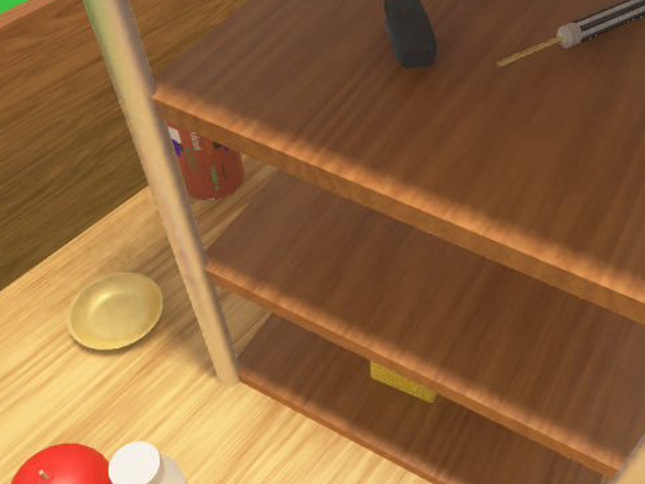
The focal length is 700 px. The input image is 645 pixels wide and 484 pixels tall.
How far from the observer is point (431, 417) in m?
0.56

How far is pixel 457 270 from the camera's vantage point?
467 mm

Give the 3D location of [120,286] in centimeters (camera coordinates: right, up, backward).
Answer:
(-18.1, -4.0, -66.2)

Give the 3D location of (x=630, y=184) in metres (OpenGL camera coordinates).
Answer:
(0.144, 0.027, -0.313)

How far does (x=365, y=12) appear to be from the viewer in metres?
0.41

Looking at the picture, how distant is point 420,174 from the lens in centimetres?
32.4

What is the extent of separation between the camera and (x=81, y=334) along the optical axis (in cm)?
62.8

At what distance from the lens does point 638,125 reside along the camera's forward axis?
338 millimetres

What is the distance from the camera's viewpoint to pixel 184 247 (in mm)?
454

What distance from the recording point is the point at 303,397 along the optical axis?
1.884ft
